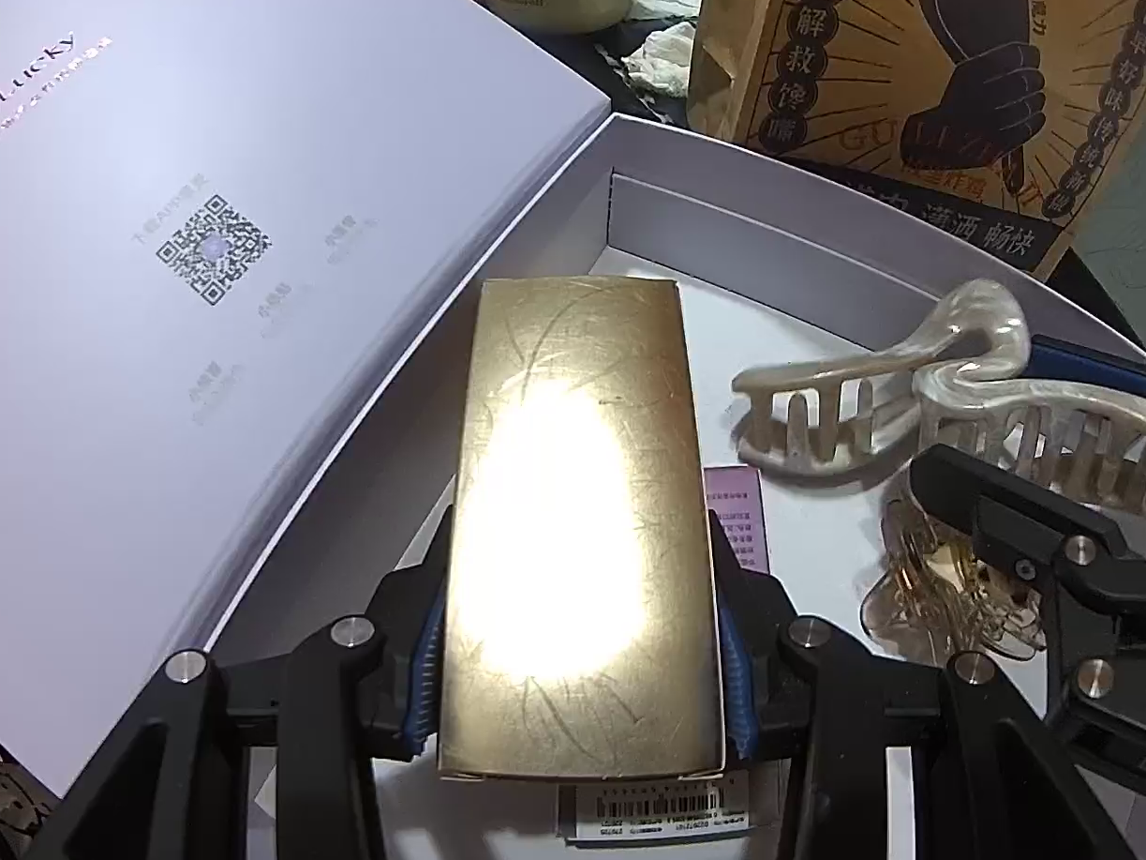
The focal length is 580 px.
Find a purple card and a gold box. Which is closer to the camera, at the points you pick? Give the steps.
Purple card: pixel (731, 490), depth ≈ 13.6 cm
Gold box: pixel (580, 646), depth ≈ 8.0 cm
Compare the depths: 8.0 < 13.6
Answer: gold box
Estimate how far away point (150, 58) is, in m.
0.097
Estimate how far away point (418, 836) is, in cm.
10.2
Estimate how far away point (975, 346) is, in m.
0.134
